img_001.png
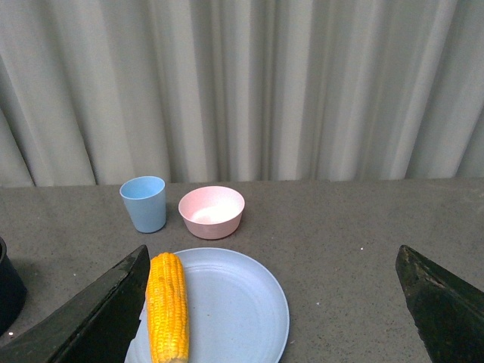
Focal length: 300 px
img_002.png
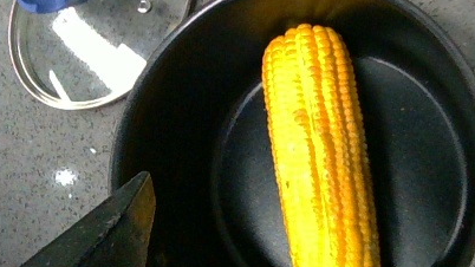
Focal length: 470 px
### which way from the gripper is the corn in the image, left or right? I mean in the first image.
left

